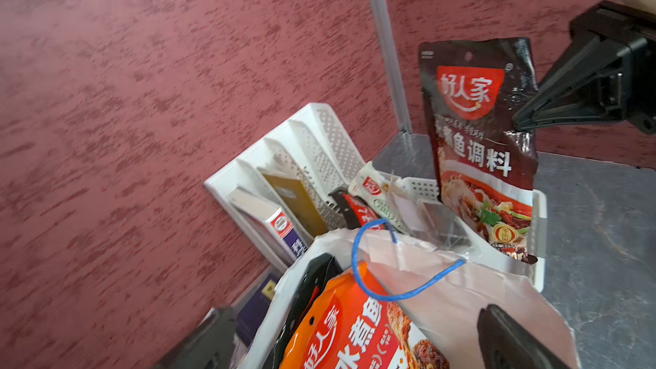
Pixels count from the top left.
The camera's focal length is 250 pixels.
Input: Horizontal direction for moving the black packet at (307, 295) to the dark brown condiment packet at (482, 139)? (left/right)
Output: right
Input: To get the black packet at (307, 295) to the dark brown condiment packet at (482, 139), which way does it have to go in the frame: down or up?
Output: up
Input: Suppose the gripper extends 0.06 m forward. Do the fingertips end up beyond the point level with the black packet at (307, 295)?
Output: no
